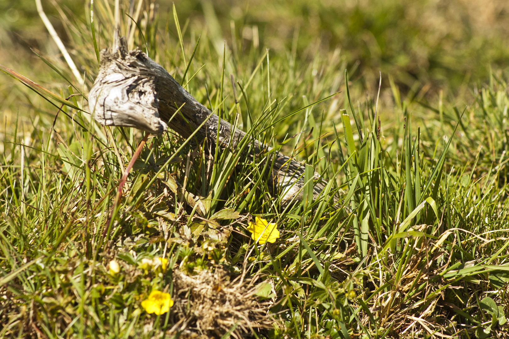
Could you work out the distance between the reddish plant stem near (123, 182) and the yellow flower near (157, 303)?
6.7 centimetres

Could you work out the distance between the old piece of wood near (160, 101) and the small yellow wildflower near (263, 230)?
10.2 centimetres

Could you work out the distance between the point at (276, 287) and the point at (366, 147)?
11.0 centimetres

